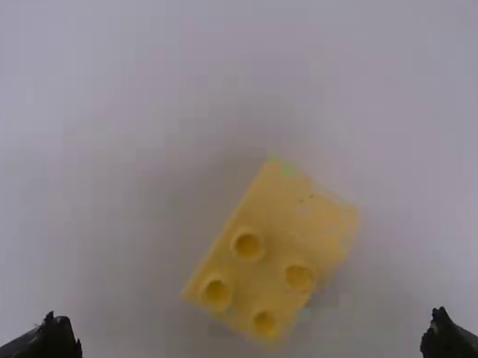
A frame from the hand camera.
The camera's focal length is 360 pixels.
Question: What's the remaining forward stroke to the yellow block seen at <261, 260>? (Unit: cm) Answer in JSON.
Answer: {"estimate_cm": 1.3}

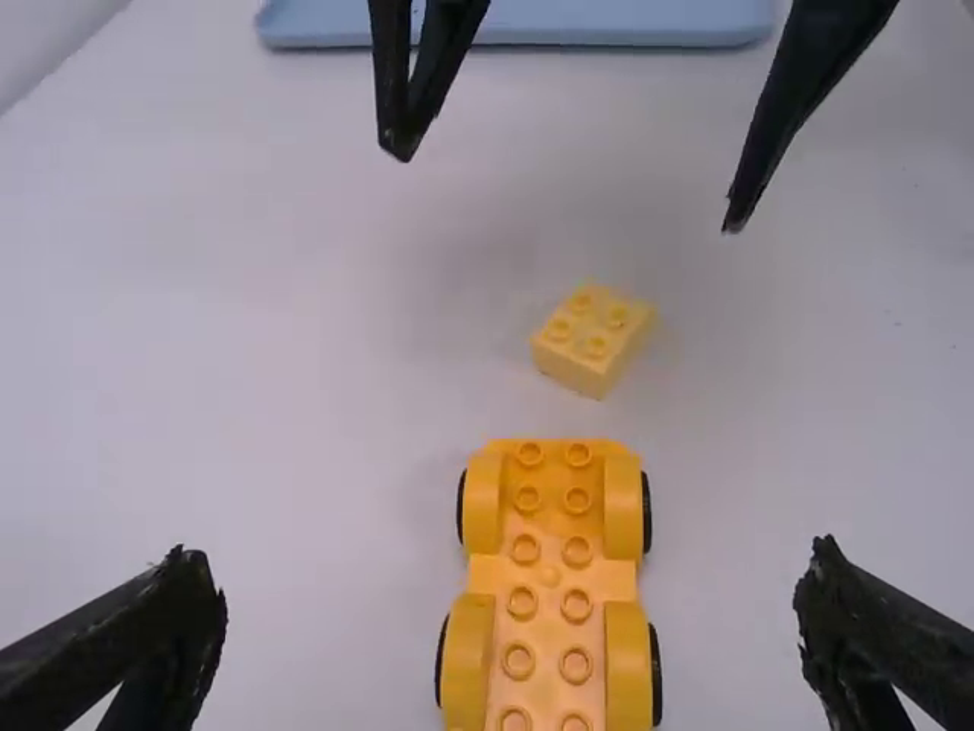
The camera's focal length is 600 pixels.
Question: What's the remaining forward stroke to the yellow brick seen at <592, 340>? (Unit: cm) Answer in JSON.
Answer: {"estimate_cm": 13.8}

